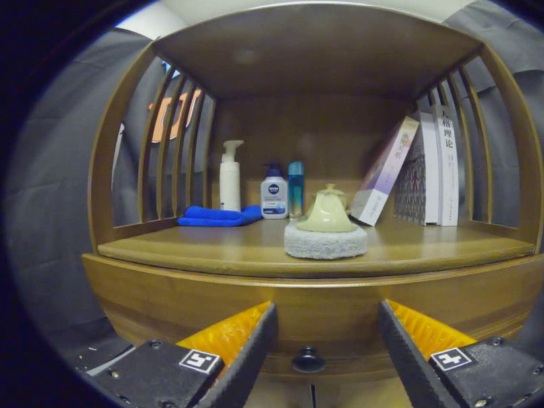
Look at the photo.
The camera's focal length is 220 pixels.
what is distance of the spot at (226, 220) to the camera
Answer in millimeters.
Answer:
Depth: 381 millimeters.
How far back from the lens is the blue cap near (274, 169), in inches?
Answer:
Estimated at 18.7 inches.
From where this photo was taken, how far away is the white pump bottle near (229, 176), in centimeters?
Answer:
Depth: 45.2 centimeters.
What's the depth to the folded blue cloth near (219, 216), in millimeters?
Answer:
I'd say 388 millimeters.
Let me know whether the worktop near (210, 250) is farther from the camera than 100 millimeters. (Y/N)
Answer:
Y
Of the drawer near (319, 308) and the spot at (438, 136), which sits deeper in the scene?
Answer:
I think the spot at (438, 136).
